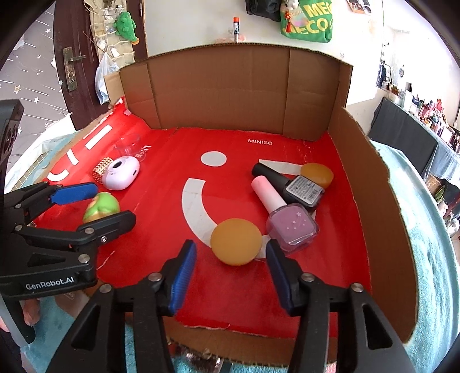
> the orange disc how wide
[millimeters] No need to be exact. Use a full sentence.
The true width of the orange disc is 37 millimeters.
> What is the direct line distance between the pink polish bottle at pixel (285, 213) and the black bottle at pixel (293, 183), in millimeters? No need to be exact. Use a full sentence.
Measured point to point, the pink polish bottle at pixel (285, 213) and the black bottle at pixel (293, 183) are 38 millimeters apart.
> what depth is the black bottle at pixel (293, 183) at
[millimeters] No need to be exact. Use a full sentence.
The black bottle at pixel (293, 183) appears at a camera distance of 157 millimeters.
